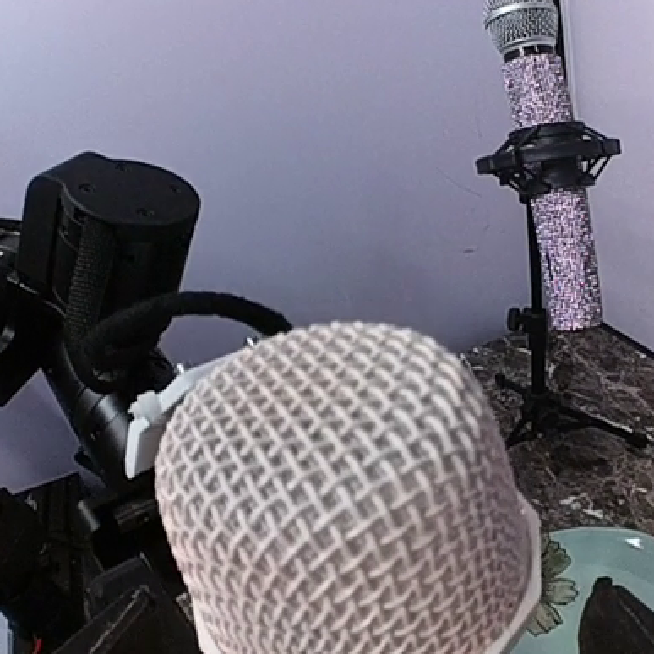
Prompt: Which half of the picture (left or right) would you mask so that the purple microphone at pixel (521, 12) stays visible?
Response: Left

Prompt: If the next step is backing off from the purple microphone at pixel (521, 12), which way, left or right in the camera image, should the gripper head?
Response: Left

